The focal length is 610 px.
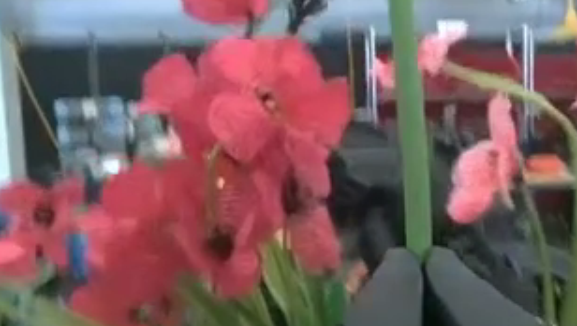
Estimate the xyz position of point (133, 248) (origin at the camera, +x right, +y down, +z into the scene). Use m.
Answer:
(-0.040, 0.022, 0.165)

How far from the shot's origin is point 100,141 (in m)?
2.53

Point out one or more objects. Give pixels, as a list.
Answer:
- red blossoms (227,113)

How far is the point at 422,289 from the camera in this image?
0.288 ft

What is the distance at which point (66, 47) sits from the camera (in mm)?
4295

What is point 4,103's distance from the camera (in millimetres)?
4427

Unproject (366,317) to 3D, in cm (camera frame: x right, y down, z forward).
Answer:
(1.0, 2.0, 7.7)

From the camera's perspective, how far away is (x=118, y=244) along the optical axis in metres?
0.17

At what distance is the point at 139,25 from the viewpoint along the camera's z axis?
4.32 m

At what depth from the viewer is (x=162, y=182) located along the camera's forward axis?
0.16m

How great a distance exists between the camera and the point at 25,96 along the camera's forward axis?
4387 mm
